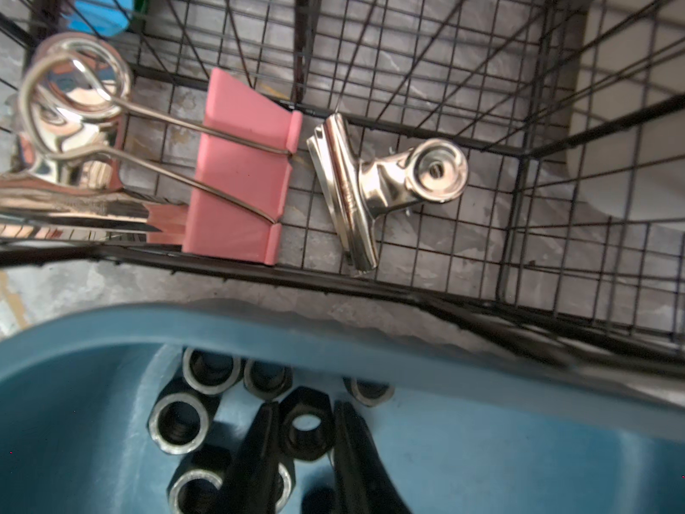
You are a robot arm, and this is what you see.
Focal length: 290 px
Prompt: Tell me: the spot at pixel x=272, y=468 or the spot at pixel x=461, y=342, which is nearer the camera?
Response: the spot at pixel x=272, y=468

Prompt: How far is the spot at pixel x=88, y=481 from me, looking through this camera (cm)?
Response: 9.0 cm

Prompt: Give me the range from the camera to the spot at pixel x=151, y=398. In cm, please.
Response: 10.2 cm

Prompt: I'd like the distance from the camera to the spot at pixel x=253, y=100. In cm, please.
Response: 8.8 cm

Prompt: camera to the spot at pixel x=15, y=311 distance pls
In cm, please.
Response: 9.6 cm

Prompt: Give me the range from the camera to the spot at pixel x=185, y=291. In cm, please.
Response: 10.9 cm

